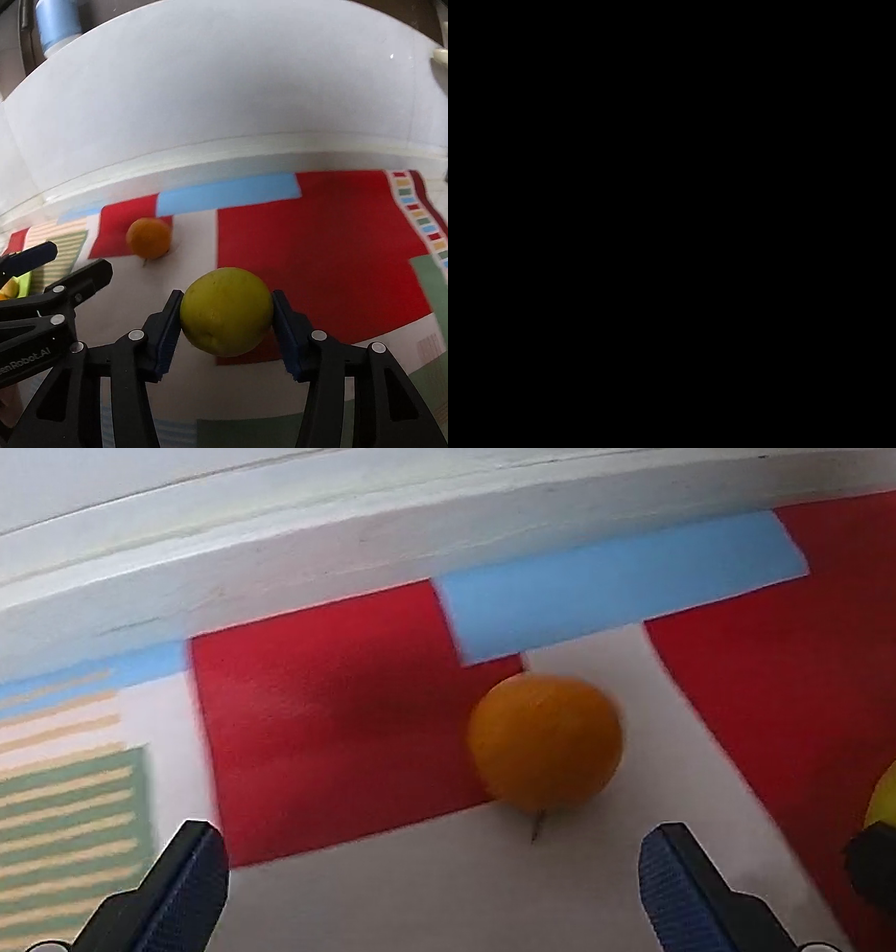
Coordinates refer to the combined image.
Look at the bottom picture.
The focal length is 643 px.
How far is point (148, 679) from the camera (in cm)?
20.0
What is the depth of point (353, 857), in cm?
16.7
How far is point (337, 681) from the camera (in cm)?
20.1
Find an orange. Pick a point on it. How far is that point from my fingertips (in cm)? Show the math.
Where the fingertips would meet: pixel (432, 826), depth ≈ 13.1 cm
Orange: pixel (544, 739), depth ≈ 15.6 cm
Ahead = object depth − fingertip depth = 15.6 − 13.1 = 2.5 cm
Right of the fingertips ≈ 2.8 cm
Down from the fingertips ≈ -1.5 cm
Distance = √(ahead² + right² + down²) = √(2.5² + 2.8² + (-1.5)²) = 4.0 cm
